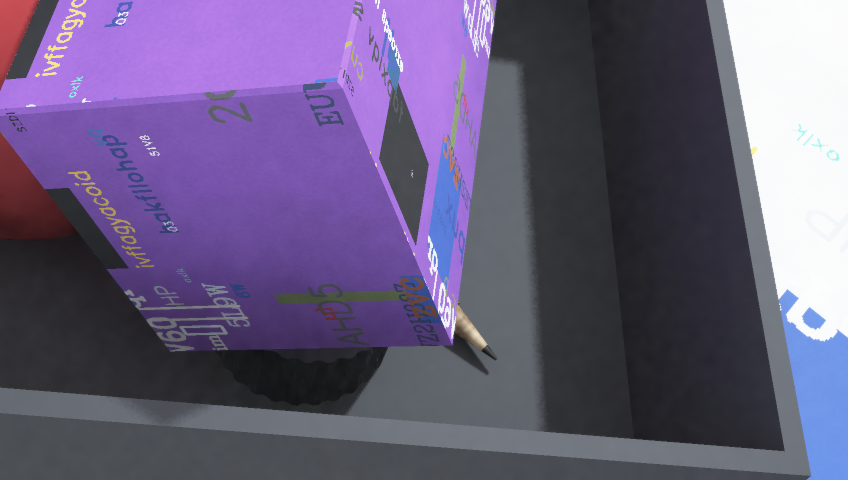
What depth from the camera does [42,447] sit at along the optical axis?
21.6cm

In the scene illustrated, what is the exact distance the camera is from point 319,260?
228 millimetres

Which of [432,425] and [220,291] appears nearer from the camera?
[432,425]

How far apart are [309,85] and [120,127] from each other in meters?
0.04

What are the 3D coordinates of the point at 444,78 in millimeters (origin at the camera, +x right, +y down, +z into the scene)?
(4, -33, 250)

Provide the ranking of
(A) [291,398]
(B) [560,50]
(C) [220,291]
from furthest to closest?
(B) [560,50] → (A) [291,398] → (C) [220,291]

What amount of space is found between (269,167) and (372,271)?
0.108ft

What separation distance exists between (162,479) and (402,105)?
0.272 feet

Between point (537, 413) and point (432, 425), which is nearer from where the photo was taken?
point (432, 425)

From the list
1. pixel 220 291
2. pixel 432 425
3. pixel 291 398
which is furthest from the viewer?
pixel 291 398

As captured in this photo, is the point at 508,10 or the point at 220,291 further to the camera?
the point at 508,10

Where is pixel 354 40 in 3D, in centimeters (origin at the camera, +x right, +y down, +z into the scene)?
(-1.1, -3.2, 19.5)

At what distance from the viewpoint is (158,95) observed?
197mm

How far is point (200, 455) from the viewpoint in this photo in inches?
8.66

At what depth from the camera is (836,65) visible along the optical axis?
401 millimetres

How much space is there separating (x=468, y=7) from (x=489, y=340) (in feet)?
0.29

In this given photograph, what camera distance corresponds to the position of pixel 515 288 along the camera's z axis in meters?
0.33

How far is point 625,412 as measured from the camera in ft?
1.02

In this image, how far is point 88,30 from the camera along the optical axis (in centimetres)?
21.1

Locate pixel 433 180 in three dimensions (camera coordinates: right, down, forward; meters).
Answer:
(0.002, -0.012, 0.239)

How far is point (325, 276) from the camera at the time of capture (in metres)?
0.23

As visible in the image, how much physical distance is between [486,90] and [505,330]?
0.260ft

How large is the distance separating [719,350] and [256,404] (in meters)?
0.11
